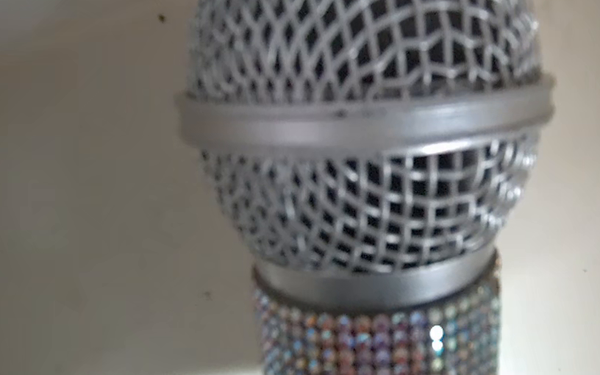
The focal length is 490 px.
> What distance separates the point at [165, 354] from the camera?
about 110 mm
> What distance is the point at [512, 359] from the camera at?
about 106 mm
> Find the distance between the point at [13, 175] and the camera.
about 102 mm
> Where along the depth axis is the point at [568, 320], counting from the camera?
about 105 mm
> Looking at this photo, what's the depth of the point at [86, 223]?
about 104 mm
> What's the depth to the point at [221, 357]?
about 110 mm
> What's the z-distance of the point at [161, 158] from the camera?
about 102 mm
